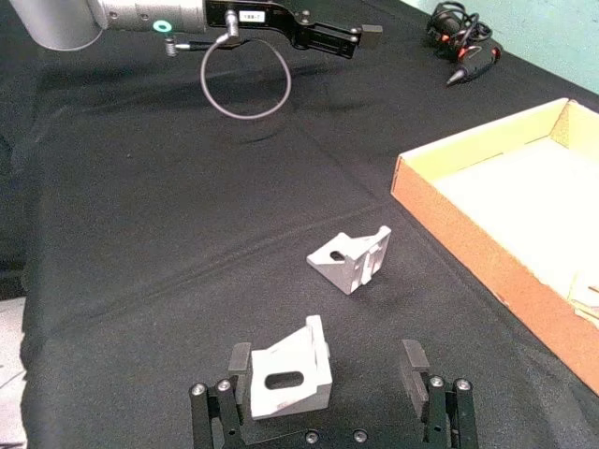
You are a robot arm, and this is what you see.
From the camera, how far is the box wall at (467, 234)? Tell me briefly.
From the lens, the box wall at (467, 234) is about 24.7 cm away.
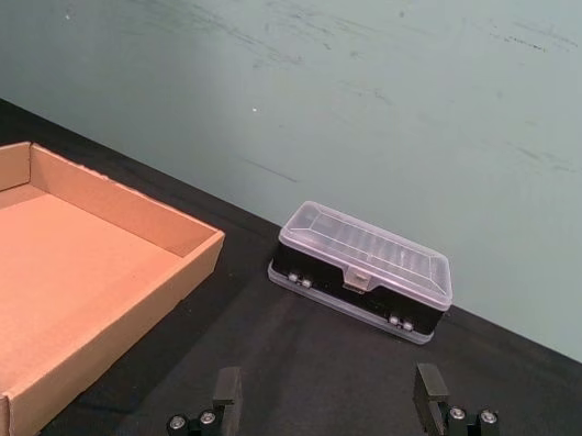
From the camera, how far is the box at (110, 328)? Tell me briefly.
From the lens, the box at (110, 328) is about 22.9 cm away.
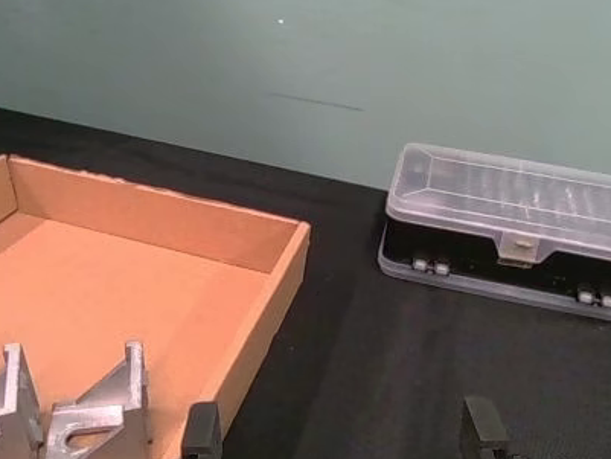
From the camera, how far is point (252, 455)? Tell me briefly.
From the lens, point (252, 455) is about 25.2 cm away.
